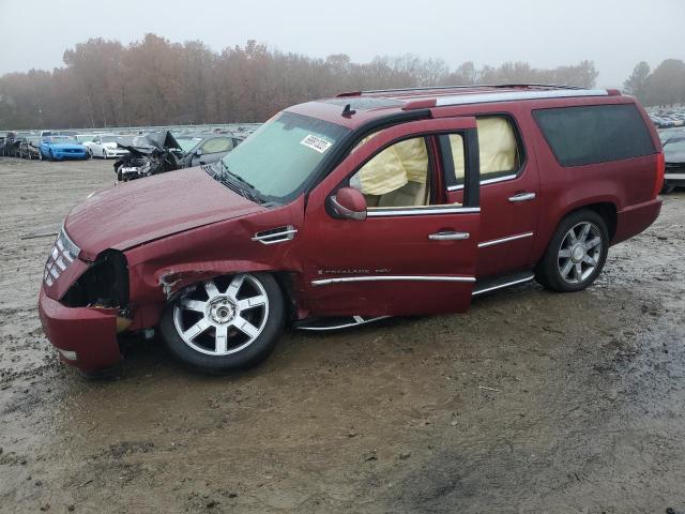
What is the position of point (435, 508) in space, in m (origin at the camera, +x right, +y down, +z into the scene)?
(0.43, 1.17, 2.71)

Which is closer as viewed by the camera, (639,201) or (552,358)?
(552,358)

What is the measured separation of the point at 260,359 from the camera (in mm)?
3852

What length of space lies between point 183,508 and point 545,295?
3.84 meters

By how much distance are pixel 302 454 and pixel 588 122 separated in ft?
12.6

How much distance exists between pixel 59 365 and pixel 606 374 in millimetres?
3774

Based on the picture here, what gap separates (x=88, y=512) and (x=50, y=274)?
1755 millimetres

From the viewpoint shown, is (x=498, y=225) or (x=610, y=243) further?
(x=610, y=243)

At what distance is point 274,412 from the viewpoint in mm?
3475

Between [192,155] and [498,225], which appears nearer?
[498,225]

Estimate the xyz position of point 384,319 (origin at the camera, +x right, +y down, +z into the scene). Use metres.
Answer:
(0.35, 0.51, 4.75)

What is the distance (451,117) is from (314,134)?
40.5 inches

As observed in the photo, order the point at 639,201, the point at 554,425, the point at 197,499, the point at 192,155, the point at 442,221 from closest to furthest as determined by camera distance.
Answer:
1. the point at 197,499
2. the point at 554,425
3. the point at 442,221
4. the point at 639,201
5. the point at 192,155

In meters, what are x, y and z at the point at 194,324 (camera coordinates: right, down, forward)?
(-0.96, 0.44, 3.77)

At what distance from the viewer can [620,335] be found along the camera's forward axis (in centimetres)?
455

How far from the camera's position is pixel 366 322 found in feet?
14.4

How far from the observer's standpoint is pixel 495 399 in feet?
11.9

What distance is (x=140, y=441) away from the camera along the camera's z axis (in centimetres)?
319

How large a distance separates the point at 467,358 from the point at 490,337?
443 millimetres

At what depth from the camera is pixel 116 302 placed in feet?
11.9

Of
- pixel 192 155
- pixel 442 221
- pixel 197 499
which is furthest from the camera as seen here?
pixel 192 155

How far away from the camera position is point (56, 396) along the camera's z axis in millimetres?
3668

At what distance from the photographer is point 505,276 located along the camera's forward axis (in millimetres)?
4941
